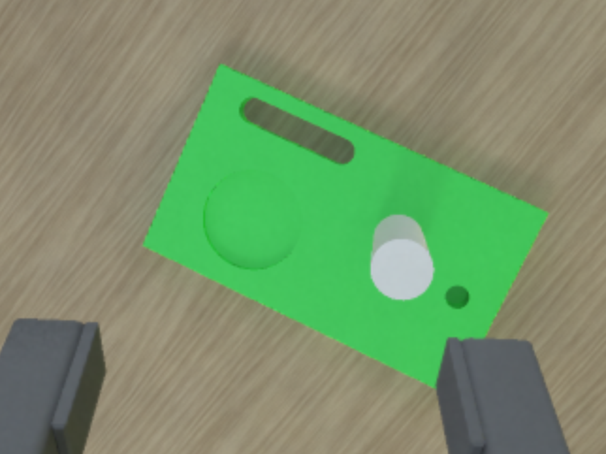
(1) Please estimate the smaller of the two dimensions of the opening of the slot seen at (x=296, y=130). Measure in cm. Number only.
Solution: 1
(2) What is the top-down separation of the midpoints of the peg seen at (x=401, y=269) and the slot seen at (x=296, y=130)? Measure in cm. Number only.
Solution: 5
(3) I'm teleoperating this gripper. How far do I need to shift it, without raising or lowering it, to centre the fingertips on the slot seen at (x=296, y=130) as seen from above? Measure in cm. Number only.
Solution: 4
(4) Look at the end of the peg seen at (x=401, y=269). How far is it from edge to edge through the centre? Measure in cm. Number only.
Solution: 2
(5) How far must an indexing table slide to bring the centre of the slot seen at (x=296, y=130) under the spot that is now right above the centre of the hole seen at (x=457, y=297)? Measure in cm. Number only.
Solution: 8
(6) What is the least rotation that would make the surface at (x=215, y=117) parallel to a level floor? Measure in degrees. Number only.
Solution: 0
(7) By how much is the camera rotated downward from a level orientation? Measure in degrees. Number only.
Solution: 79
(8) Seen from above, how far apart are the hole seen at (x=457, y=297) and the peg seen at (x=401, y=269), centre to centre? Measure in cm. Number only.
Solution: 3
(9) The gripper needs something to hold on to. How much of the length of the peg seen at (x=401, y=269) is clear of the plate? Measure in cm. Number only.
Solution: 5
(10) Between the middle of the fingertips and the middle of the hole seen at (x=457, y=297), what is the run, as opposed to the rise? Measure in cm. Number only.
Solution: 5
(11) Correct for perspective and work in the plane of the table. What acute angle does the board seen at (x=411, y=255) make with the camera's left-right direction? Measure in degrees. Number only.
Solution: 25
